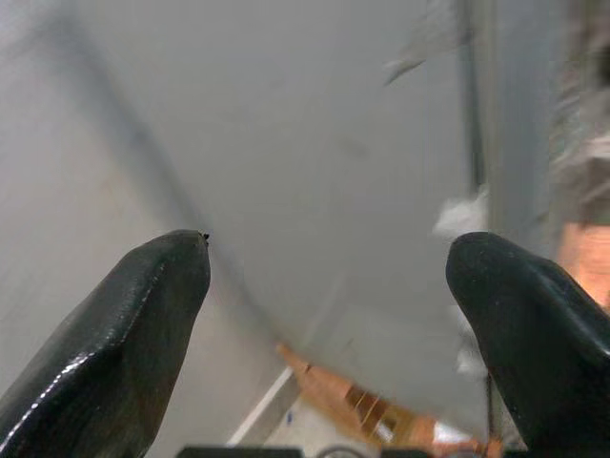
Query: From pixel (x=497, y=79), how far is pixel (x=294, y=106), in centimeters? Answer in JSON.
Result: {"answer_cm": 15.3}
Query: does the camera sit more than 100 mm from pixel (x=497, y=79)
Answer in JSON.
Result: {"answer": true}
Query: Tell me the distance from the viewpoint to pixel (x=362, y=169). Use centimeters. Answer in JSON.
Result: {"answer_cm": 31.3}
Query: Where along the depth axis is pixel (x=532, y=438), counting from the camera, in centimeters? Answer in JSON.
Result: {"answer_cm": 7.2}
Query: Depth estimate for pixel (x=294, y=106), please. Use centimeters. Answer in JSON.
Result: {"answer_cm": 30.9}
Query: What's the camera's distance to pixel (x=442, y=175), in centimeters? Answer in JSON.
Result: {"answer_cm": 26.8}
